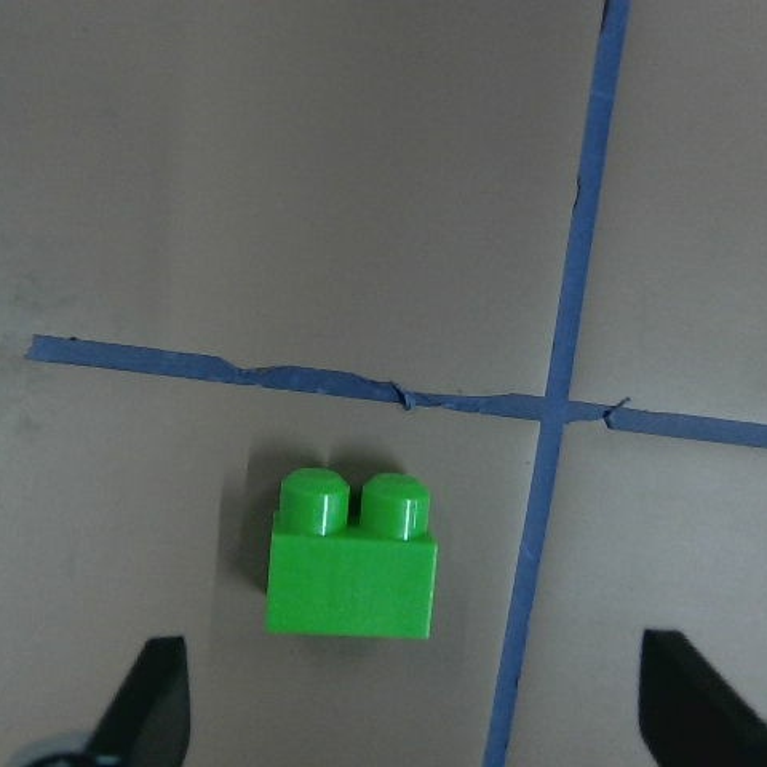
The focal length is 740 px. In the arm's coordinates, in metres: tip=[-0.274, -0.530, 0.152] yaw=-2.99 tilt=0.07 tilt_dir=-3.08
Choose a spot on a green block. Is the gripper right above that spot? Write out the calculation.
Green block: at (345, 579)
Where the gripper would land: (365, 504)
Error right in the picture: about -0.008 m
Error up in the picture: about -0.027 m
Picture right, in the arm's axes = (cos(yaw), sin(yaw)) = (cos(-2.99), sin(-2.99)) = (-0.989, -0.151)
Picture up, in the arm's axes = (-sin(yaw), cos(yaw)) = (0.151, -0.989)
Move = error right * picture right + error up * picture up = -0.008 * (-0.989, -0.151) + (-0.027) * (0.151, -0.989) = (0.004, 0.028) m
New position = tip + move = (-0.274, -0.530) + (0.004, 0.028) = (-0.270, -0.502) m
Distance to move = sqrt(0.004^2 + 0.028^2) = 0.028 m
Lined up (within 0.02 m)? 0.028 >= 0.02, so no
